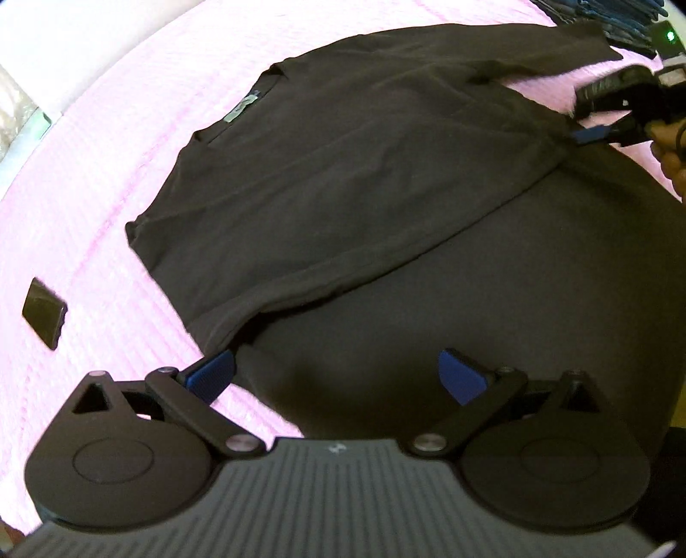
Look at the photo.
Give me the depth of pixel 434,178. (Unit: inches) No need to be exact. 11 in
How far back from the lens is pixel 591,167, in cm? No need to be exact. 25 cm
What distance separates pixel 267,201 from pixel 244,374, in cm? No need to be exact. 16 cm
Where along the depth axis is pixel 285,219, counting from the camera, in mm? 286 mm
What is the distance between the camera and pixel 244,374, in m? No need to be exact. 0.24 m
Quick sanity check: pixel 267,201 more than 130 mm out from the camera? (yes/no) yes
